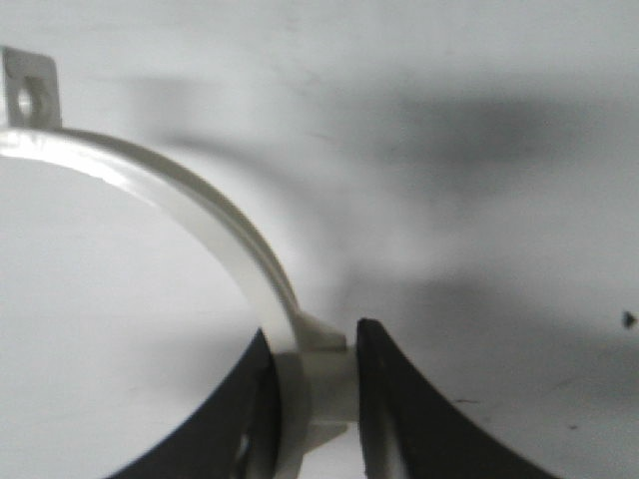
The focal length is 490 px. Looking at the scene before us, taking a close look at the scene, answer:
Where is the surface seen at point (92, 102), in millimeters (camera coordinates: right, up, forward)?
(-68, 38, 151)

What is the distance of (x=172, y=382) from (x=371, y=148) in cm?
10.1

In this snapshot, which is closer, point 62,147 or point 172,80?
point 62,147

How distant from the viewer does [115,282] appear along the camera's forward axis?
16.0 cm

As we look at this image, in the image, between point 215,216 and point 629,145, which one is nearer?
point 215,216

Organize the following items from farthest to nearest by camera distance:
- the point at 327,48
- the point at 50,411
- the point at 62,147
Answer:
the point at 50,411, the point at 327,48, the point at 62,147

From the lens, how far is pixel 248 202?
0.504 ft

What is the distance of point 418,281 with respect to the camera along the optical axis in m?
0.156

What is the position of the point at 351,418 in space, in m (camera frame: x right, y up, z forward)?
(0.007, -0.036, 0.094)

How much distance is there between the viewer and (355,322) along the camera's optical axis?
159 millimetres

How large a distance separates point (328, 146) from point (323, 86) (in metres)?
0.018

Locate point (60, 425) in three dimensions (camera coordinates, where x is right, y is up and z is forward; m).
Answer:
(-0.087, -0.067, 0.168)

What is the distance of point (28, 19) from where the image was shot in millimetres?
148

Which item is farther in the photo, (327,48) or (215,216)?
(327,48)

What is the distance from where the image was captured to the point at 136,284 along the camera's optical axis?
0.160 meters

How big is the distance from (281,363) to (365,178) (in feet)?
0.236

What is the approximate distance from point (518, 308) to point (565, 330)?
0.65 inches

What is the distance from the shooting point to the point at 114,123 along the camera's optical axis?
0.498ft

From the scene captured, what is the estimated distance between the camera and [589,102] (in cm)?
14.7

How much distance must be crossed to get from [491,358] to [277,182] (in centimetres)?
8.9

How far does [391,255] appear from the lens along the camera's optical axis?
0.155m

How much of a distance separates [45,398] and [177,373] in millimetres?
46

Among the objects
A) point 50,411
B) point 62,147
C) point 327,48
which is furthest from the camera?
point 50,411
